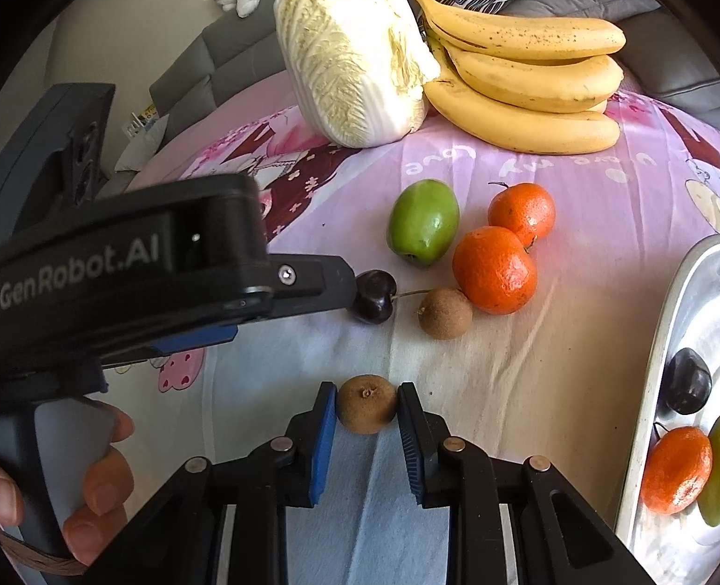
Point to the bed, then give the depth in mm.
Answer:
[520,358], 108 mm

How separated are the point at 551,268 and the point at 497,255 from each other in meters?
0.04

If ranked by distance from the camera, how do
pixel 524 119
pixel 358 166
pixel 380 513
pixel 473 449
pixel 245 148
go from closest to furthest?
pixel 473 449 → pixel 380 513 → pixel 524 119 → pixel 358 166 → pixel 245 148

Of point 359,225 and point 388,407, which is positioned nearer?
point 388,407

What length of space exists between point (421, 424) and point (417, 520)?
5.1cm

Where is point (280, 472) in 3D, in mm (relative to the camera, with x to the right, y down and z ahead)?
(-22, 49, 65)

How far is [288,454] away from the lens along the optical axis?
2.72 inches

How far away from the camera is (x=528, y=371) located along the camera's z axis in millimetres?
103

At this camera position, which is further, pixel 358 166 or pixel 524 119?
pixel 358 166

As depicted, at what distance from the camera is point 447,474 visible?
0.212ft

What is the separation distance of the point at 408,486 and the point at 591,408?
8.5 cm

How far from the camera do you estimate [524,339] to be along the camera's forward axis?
4.39 inches

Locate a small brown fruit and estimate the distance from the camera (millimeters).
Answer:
(366,405), 105 millimeters

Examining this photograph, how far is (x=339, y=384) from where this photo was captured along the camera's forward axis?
5.32 inches

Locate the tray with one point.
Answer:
(657, 358)

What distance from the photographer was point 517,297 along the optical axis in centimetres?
10.5

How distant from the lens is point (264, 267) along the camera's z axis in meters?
0.04

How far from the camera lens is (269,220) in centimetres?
23.4

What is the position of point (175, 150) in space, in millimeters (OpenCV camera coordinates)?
(-804, -641, 949)

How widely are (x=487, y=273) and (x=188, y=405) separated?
0.674 ft
